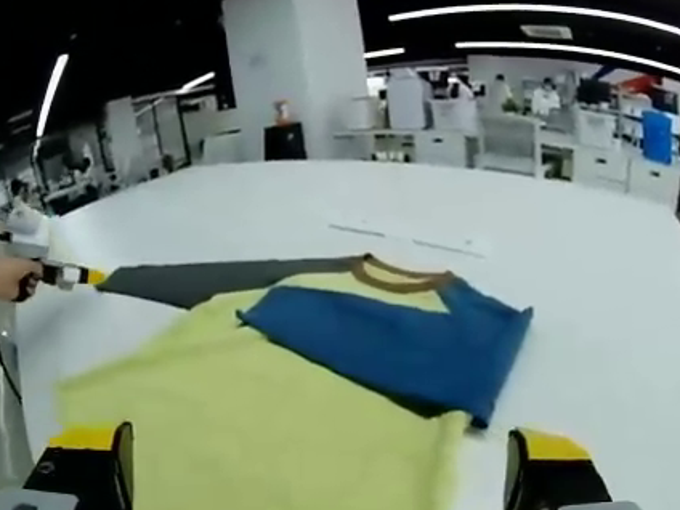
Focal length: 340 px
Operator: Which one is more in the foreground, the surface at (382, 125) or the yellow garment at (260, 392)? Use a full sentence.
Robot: In the comparison between the surface at (382, 125) and the yellow garment at (260, 392), the closer to the camera is the yellow garment at (260, 392).
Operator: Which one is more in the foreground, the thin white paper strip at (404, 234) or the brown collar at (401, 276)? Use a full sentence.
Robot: In the comparison between the thin white paper strip at (404, 234) and the brown collar at (401, 276), the closer to the camera is the brown collar.
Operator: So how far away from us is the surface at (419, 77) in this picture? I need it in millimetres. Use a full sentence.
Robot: Seen from the camera, the surface at (419, 77) lies at a depth of 2367 millimetres.
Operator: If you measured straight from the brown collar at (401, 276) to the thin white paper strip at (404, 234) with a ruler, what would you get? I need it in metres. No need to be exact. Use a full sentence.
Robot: The vector from the brown collar at (401, 276) to the thin white paper strip at (404, 234) has a length of 0.15 metres.
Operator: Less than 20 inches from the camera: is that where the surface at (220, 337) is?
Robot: Yep.
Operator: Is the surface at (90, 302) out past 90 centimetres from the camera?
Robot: Nope.
